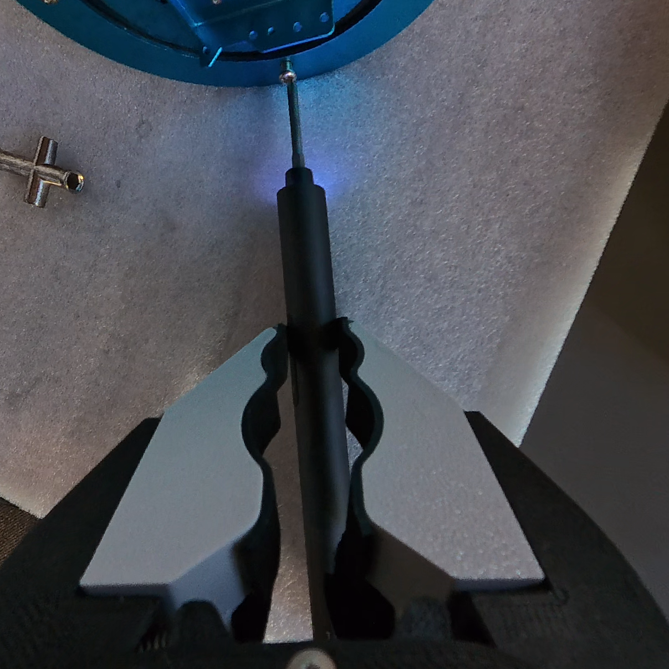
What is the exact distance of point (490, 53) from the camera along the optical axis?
0.157 meters

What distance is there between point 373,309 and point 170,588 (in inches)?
4.41

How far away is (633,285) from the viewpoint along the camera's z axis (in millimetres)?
147

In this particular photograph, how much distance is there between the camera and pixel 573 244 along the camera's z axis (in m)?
0.148

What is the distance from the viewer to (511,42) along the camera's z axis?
0.156 metres

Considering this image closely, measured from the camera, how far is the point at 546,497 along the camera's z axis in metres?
0.076

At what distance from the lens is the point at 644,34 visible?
150mm

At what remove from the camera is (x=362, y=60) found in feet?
0.538

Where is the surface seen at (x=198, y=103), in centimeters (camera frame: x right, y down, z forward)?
(-5.3, -8.6, 17.4)

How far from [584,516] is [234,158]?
0.156 m

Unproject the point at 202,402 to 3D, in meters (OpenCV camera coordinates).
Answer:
(-0.030, 0.015, 0.097)

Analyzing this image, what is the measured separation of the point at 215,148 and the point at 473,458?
146 mm

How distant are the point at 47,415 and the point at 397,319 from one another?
0.473 feet

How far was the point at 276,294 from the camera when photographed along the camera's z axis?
0.532ft

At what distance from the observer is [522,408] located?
14.6 cm

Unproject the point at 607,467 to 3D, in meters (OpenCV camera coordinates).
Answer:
(0.086, 0.043, 0.142)

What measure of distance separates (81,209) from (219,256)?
0.063 meters
